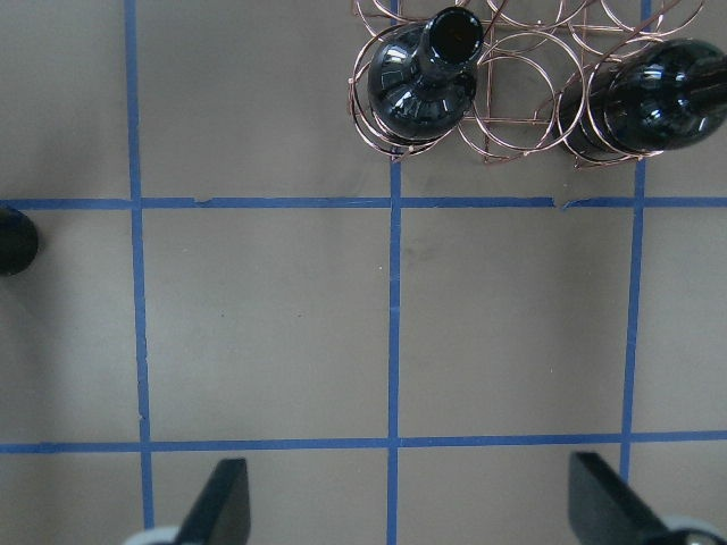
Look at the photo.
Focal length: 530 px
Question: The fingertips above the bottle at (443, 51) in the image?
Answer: no

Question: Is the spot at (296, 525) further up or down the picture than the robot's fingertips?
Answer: down

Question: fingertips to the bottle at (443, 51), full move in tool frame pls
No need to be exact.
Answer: 2 cm right, 15 cm up and 10 cm forward

